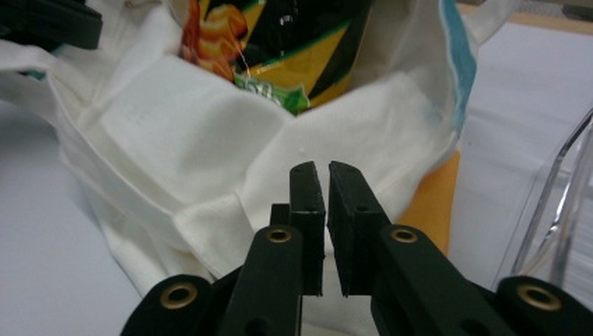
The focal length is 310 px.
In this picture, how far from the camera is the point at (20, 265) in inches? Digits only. 6.8
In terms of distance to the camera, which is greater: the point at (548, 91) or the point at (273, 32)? point at (548, 91)
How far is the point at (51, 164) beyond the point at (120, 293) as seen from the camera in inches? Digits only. 2.9
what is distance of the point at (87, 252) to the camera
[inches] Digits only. 6.9
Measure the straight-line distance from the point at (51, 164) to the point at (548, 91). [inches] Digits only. 16.0
